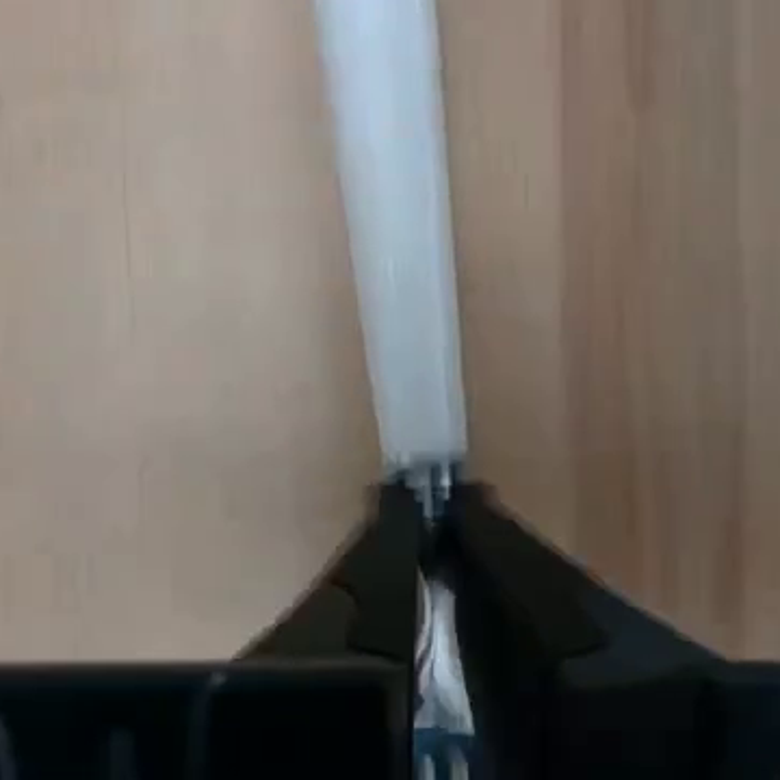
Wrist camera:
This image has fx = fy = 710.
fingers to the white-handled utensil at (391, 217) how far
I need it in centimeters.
4.5 cm.
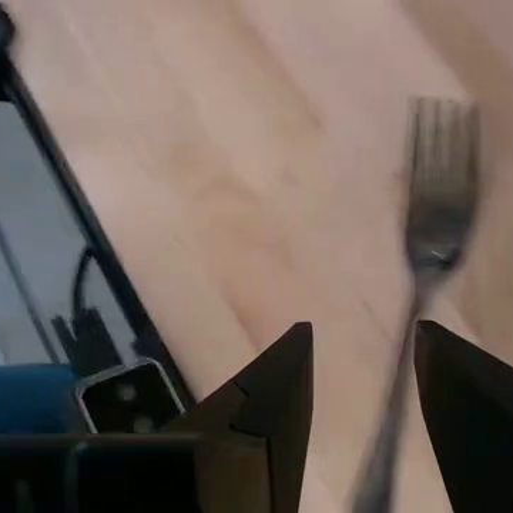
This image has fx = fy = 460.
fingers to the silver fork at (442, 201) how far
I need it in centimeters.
6.8 cm.
